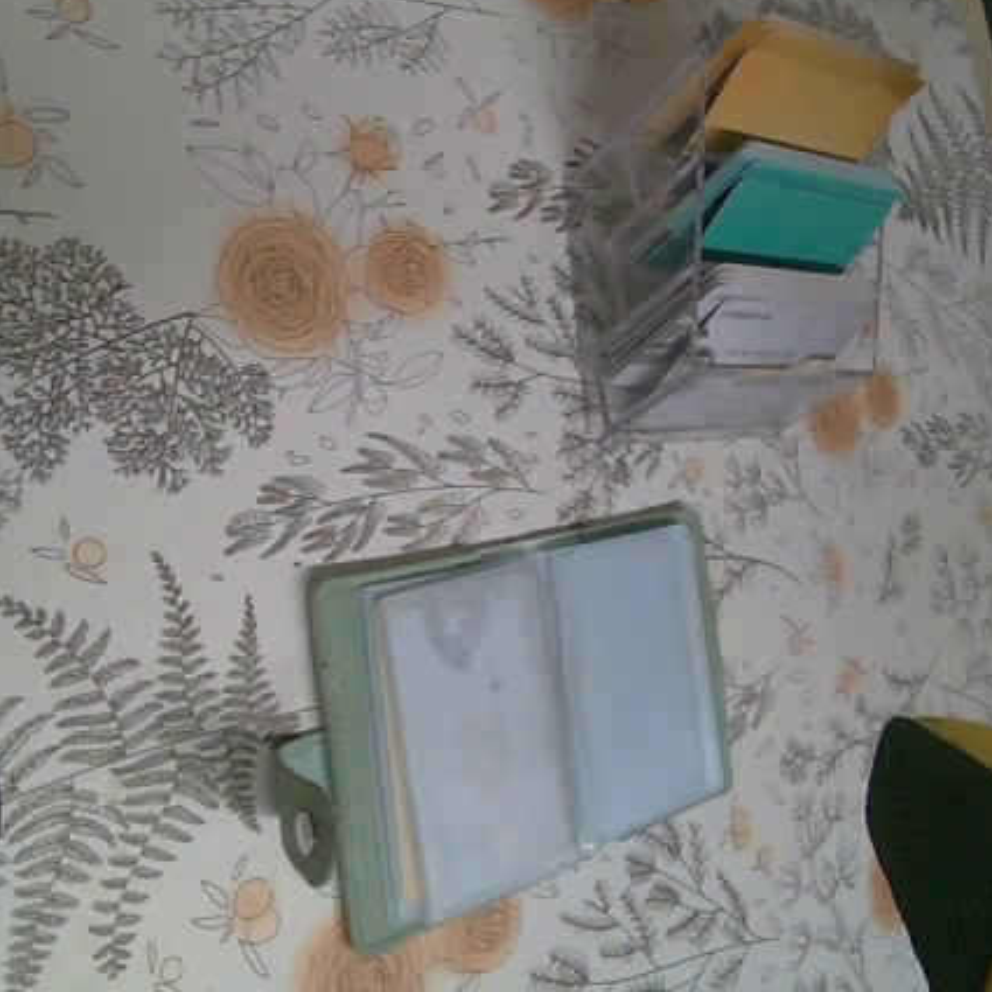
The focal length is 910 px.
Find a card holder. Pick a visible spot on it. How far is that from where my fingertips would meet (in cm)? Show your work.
Where the fingertips would meet: at (431, 766), depth ≈ 9.4 cm
Card holder: at (524, 724), depth ≈ 27.8 cm
Forward = object depth - fingertip depth = 27.8 - 9.4 = 18.4 cm
Right of the fingertips ≈ 3.2 cm
Down from the fingertips ≈ 5.5 cm
Distance = sqrt(forward^2 + right^2 + down^2) = sqrt(18.4^2 + 3.2^2 + 5.5^2) = 19.5 cm
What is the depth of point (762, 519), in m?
0.36
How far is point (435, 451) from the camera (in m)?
0.28
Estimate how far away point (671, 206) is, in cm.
28.4
